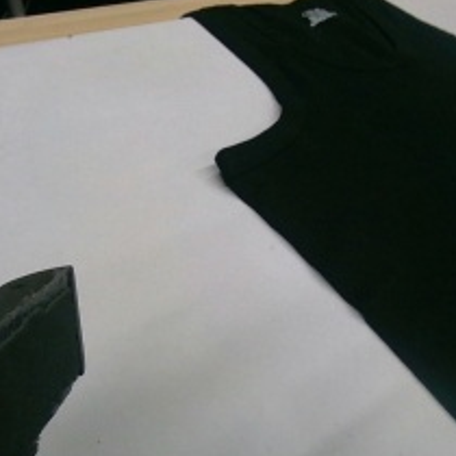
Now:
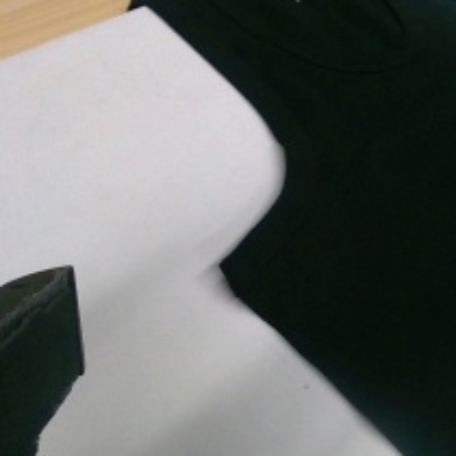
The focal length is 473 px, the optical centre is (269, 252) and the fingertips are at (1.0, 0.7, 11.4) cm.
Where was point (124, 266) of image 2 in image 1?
[142, 156]
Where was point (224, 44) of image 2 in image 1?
[248, 43]
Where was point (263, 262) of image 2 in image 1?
[249, 166]
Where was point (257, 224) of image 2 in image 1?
[248, 141]
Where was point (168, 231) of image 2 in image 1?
[180, 140]
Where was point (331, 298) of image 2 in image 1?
[302, 195]
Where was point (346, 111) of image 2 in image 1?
[337, 90]
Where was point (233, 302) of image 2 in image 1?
[222, 189]
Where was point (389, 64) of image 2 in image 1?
[380, 67]
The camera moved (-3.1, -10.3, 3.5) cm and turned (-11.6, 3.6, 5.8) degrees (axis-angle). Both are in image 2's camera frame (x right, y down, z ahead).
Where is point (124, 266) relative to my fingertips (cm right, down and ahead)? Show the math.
Same point in image 1: (142, 156)
Lens distortion: small
Without the rotation = (142, 156) rotated by (11.6, -3.6, -5.8) degrees = (85, 64)
Shift in y = 64 - 266 = -202 px
Pixels from centre = 64 - 252 = -188 px
Depth = (focal length · move down - pixels from centre · move ahead) / shift = (473 · (-10.3) - (-188) · 3.5) / (-202) = (-4871.9 - (-658)) / (-202) = -4213.9 / (-202) = 20.9 cm
Right of the camera = (x - centre x) · depth / focal length = (124 - 269) · 20.9 / 473 = -6.4 cm
Down from the camera = (y - centre y) · depth / focal length = (266 - 252) · 20.9 / 473 = 0.6 cm
Offset = (right, down, depth) - fingertips = (-6.4, 0.6, 20.9) - (1.0, 0.7, 11.4) = (-7.4, -0.1, 9.5) cm
Between the fingers? no
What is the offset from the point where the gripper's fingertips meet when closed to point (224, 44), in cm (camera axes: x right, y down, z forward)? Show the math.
Same point in image 1: (248, 43)
Lens distortion: small
Without the rotation = (248, 43) rotated by (11.6, -3.6, -5.8) degrees = (185, -81)
Shift in y = -81 - 44 = -125 px
Pixels from centre = -81 - 252 = -333 px
Depth = (focal length · move down - pixels from centre · move ahead) / shift = (473 · (-10.3) - (-333) · 3.5) / (-125) = (-4871.9 - (-1165.5)) / (-125) = -3706.4 / (-125) = 29.7 cm
Right of the camera = (x - centre x) · depth / focal length = (224 - 269) · 29.7 / 473 = -2.8 cm
Down from the camera = (y - centre y) · depth / focal length = (44 - 252) · 29.7 / 473 = -13.1 cm
Offset = (right, down, depth) - fingertips = (-2.8, -13.1, 29.7) - (1.0, 0.7, 11.4) = (-3.8, -13.8, 18.3) cm
Between the fingers? no
